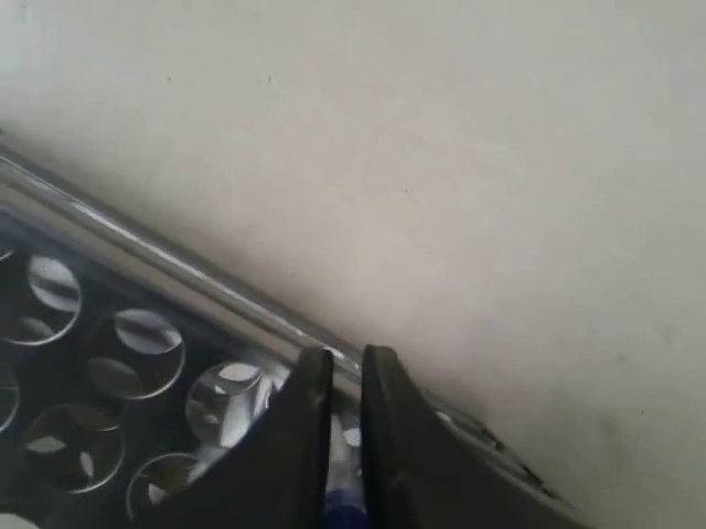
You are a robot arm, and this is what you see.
camera to the spot at column 509, row 304 distance pls
Roughly is fine. Reply in plain English.
Answer:
I'd estimate 24 cm.
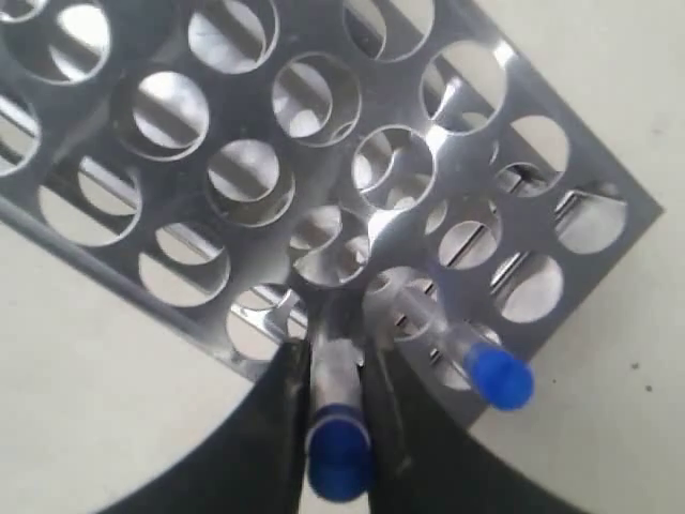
camera to the spot at column 674, row 459 distance pls
Roughly is fine. Reply in plain English.
Answer:
I'd estimate 29 cm.
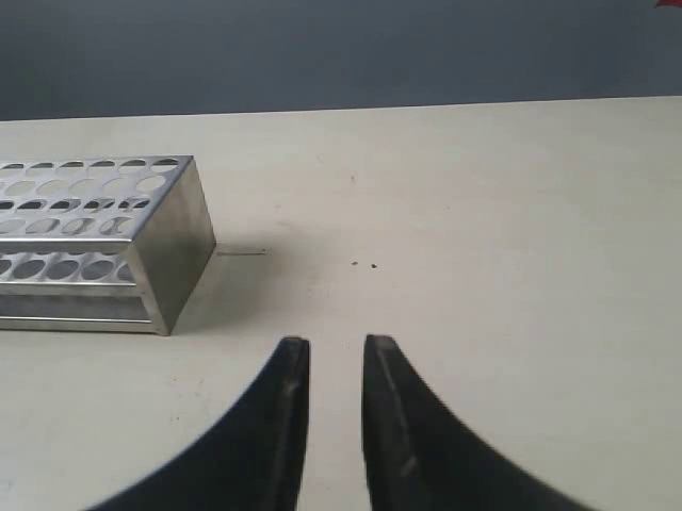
camera to the spot at column 231, row 184 distance pls
Roughly is fine. Reply in plain English.
Answer:
I'd estimate 54 cm.
